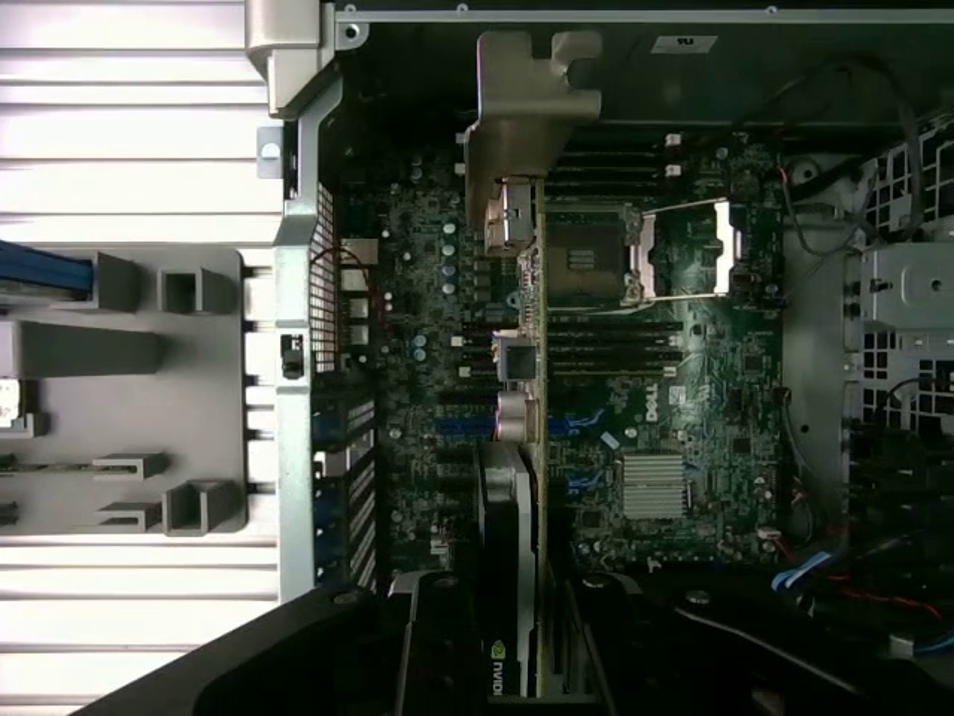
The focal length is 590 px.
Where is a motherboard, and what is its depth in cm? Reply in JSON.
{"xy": [658, 269], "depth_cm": 40.1}
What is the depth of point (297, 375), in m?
0.261
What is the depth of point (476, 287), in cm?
40.6
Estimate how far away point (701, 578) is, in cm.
40.2
